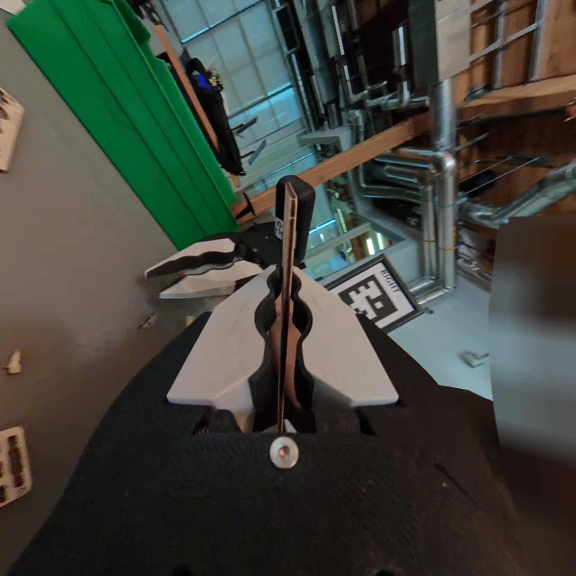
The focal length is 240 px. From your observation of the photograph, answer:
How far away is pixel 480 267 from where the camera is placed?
114.91 inches

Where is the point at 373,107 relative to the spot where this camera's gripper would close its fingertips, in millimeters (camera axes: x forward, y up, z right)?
(3367, 2609, 1252)

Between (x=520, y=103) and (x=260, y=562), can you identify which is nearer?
(x=260, y=562)

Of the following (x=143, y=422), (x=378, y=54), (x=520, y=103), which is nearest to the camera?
(x=143, y=422)

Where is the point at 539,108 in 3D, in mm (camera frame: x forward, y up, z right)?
(1827, 1355, 1901)

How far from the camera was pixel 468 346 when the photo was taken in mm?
2545

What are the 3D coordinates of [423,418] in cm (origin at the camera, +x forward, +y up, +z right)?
(6.0, -3.3, 3.4)

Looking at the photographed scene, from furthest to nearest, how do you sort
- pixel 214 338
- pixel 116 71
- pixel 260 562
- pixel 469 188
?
1. pixel 469 188
2. pixel 116 71
3. pixel 214 338
4. pixel 260 562

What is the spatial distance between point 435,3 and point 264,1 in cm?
506.4

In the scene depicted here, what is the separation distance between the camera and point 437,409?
0.205 ft

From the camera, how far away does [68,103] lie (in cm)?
26.5

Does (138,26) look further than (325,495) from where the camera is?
Yes

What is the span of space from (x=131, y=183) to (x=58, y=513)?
36.2 cm

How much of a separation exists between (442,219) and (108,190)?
287.5 cm

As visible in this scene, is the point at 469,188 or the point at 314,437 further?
the point at 469,188

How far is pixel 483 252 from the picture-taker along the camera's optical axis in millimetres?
3056

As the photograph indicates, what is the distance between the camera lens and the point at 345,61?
3475 millimetres

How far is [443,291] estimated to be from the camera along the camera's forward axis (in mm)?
2932

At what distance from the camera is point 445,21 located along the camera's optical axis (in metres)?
1.792

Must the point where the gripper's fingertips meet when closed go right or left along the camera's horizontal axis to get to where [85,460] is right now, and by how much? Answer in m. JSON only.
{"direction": "left", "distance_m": 0.044}

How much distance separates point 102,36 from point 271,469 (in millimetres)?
388

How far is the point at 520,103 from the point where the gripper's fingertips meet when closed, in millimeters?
2944

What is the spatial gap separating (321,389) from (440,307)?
3499 millimetres

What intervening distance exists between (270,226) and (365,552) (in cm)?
289.1

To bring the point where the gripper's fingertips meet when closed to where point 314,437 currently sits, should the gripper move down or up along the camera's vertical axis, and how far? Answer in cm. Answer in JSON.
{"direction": "down", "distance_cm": 4.7}

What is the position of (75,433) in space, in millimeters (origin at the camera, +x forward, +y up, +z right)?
(133, -80, -118)

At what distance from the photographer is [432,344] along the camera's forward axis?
2.702 metres
